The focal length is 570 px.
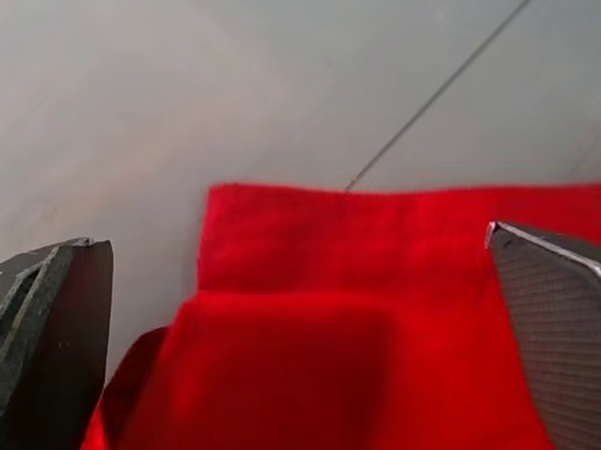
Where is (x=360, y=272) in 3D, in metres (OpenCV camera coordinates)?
(0.012, 0.009, 0.115)

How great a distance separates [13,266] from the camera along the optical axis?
0.072 metres

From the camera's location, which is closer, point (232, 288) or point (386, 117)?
point (232, 288)

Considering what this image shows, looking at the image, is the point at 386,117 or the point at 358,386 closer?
the point at 358,386

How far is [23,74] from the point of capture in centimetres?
13.8

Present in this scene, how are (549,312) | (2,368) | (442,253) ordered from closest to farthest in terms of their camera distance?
1. (2,368)
2. (549,312)
3. (442,253)

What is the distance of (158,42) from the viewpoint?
5.90 inches

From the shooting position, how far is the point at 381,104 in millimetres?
156

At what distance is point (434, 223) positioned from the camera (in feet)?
0.403

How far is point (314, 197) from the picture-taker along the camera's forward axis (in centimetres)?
13.0

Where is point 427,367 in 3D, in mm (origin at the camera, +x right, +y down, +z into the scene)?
(23, 26, 106)

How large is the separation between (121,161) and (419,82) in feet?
0.277

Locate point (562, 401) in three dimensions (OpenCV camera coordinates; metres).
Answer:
(0.036, 0.024, 0.082)

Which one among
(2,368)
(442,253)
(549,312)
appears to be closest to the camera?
(2,368)

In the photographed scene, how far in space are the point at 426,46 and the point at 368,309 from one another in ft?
0.295

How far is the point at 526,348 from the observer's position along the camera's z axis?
0.092 m

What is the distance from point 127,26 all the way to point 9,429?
121mm

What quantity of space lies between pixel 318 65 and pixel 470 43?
0.047m

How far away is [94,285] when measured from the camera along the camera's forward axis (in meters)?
0.082

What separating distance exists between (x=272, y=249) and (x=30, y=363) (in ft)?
0.194

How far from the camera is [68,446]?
70mm

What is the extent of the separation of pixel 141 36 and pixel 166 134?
0.031 meters

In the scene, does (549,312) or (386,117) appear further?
(386,117)
